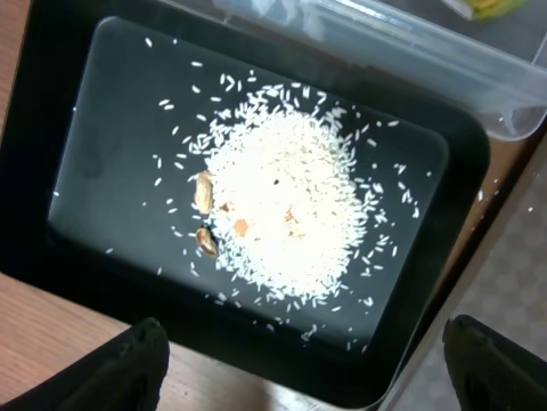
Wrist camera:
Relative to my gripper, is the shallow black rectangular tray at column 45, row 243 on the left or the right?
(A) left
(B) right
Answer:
(A)
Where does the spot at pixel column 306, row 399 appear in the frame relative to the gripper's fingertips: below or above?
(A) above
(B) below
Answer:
(B)
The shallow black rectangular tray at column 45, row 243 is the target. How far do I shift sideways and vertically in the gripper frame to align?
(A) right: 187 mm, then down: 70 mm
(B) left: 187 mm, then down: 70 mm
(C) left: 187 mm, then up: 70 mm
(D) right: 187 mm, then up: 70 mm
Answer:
(B)
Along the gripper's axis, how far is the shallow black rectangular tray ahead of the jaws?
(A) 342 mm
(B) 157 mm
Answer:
(B)
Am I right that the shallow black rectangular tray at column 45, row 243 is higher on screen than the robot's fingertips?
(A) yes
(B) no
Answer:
(A)
